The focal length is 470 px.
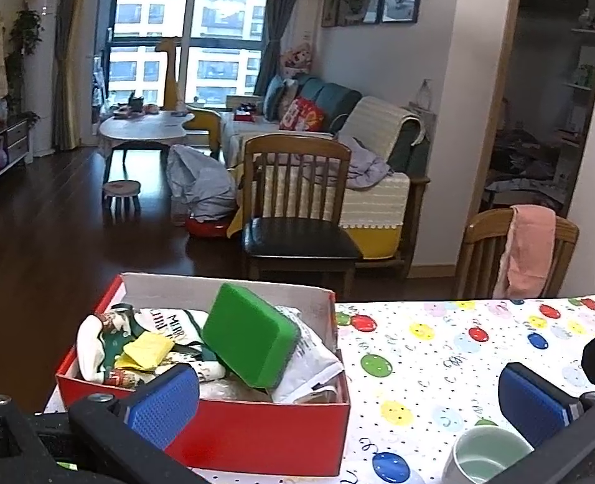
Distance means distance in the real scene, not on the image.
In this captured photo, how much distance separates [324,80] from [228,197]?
6.408 feet

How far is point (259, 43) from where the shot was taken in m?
4.567

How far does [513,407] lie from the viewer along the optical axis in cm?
11.8

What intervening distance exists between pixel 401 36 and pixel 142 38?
303.5 cm

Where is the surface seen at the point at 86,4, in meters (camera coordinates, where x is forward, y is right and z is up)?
(3.836, -2.124, 2.319)

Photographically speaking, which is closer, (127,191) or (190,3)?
(127,191)

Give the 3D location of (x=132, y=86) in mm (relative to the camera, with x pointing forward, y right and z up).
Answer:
(4527, -1765, 1625)

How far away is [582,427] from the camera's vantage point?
2.89 inches

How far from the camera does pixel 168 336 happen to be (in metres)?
0.488

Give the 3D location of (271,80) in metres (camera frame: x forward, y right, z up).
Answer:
(4.458, -0.285, 1.605)

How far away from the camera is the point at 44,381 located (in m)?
1.433

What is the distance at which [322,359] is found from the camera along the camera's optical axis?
1.400 ft

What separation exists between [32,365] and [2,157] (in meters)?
2.352

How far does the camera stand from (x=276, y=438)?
1.292 feet

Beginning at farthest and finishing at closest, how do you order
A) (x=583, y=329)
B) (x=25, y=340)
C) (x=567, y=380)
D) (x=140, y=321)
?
1. (x=25, y=340)
2. (x=583, y=329)
3. (x=567, y=380)
4. (x=140, y=321)

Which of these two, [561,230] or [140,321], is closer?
[140,321]

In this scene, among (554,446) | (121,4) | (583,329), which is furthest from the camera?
(121,4)

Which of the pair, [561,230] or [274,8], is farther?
[274,8]

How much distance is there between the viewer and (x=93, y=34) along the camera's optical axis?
404.7 centimetres

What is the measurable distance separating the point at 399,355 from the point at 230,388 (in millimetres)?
278

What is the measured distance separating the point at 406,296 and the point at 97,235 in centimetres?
176.5

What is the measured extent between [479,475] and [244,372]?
0.261 meters

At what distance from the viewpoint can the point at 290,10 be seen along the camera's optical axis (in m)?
4.242
